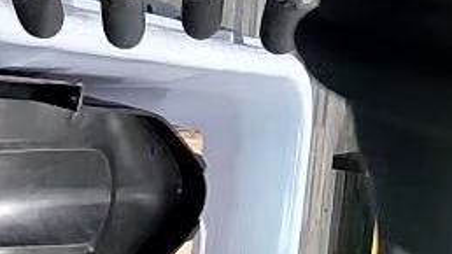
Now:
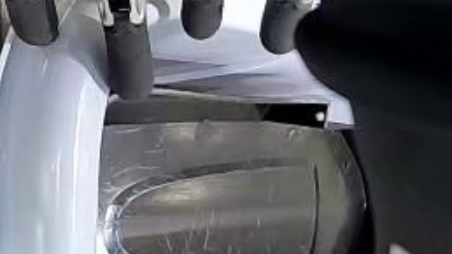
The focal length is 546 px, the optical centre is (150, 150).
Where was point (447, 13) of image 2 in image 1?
on the gripper
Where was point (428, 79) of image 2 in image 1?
on the gripper
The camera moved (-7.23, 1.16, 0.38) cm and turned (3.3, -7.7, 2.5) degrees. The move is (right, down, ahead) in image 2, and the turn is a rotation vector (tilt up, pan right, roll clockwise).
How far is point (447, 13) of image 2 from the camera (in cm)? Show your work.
In image 1: it moves with the camera, so can't triangulate
Estimated depth ≈ 5.0 cm
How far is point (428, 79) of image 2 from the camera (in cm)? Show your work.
In image 1: it moves with the camera, so can't triangulate
Estimated depth ≈ 5.3 cm
